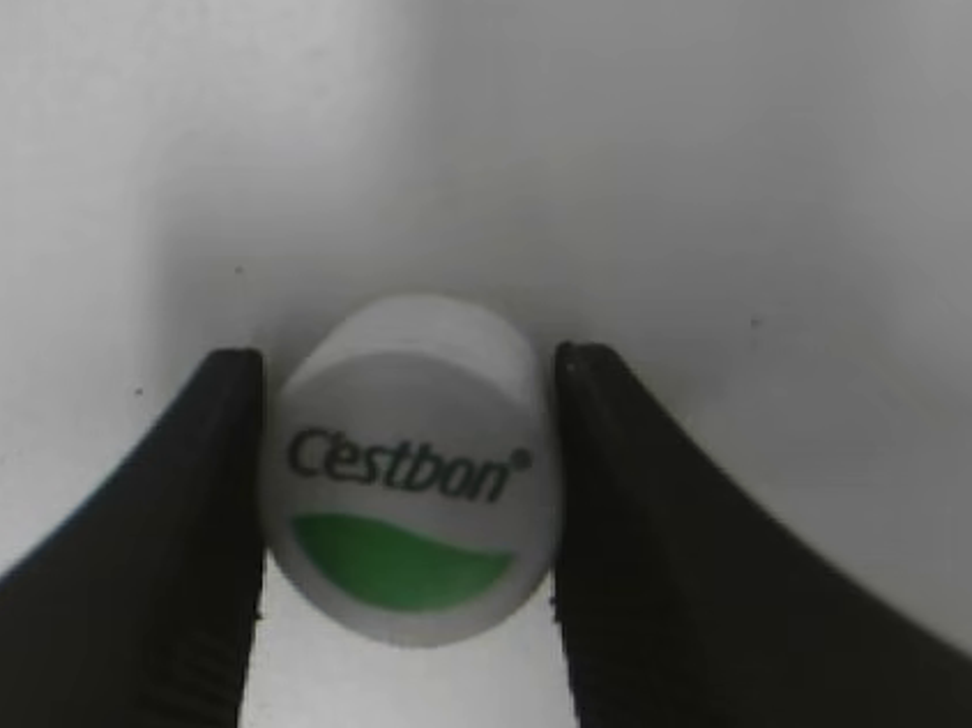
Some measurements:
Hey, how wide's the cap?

About 2.9 cm

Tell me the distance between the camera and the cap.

About 10.8 cm

